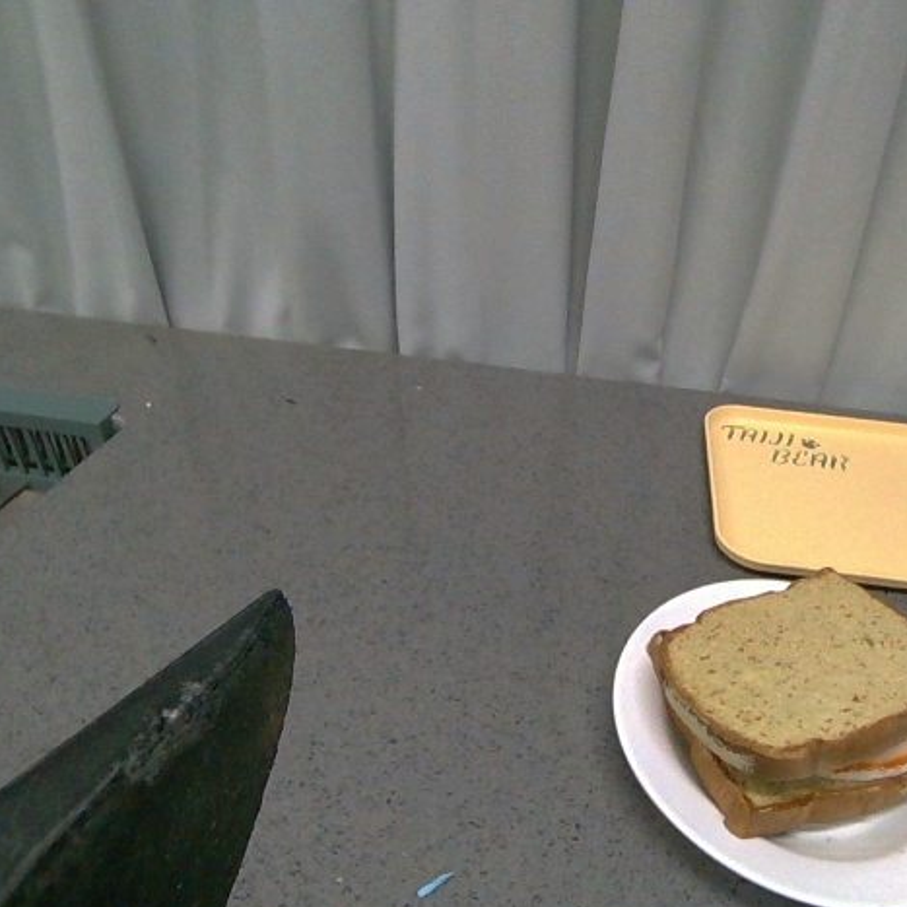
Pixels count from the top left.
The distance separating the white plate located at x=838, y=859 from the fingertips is 31 centimeters.
